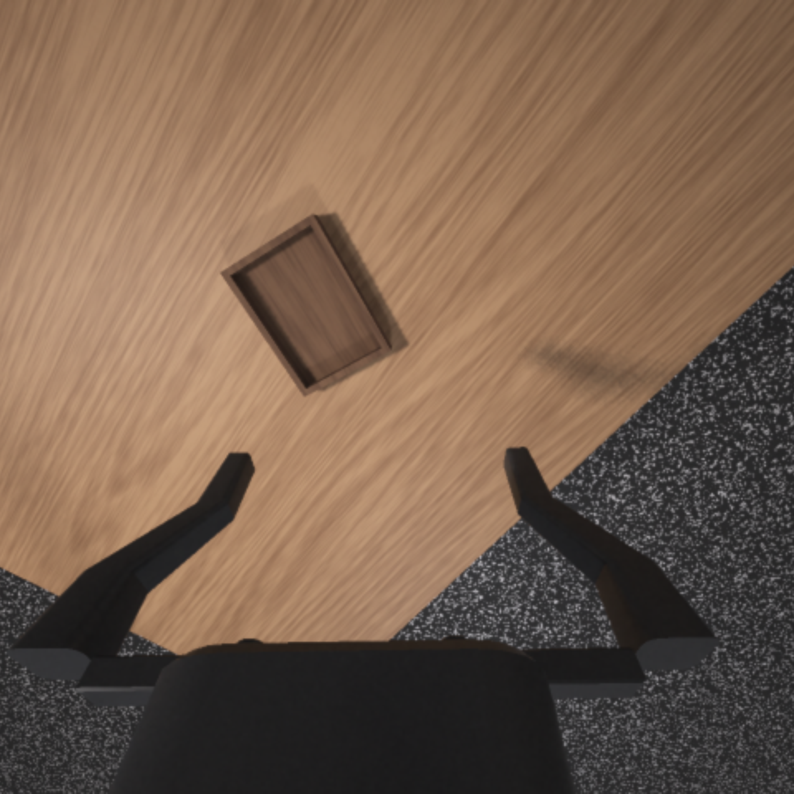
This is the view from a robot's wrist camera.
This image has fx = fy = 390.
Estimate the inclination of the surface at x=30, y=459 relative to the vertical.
Approx. 90 degrees
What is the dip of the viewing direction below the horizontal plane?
Approx. 69 degrees
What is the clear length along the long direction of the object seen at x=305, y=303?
Approx. 8cm
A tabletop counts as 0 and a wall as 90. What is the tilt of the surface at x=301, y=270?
Approx. 0 degrees
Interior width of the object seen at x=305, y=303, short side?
Approx. 5cm
